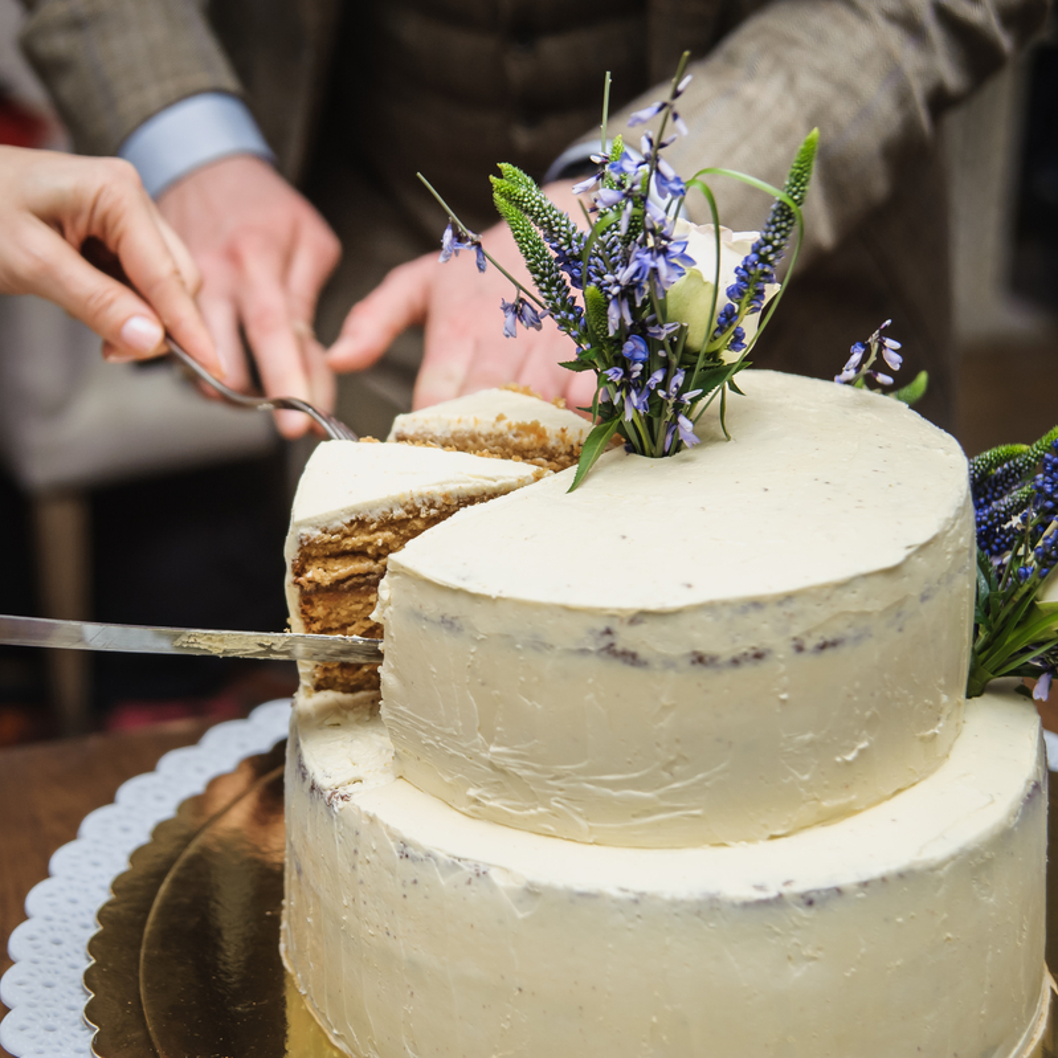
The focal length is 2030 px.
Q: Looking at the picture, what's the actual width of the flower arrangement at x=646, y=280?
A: Somewhere near 11.6 cm.
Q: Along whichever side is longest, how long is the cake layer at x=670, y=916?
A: Around 23.0 cm, longest side.
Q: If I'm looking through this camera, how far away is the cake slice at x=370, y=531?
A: It's about 69.5 cm away.
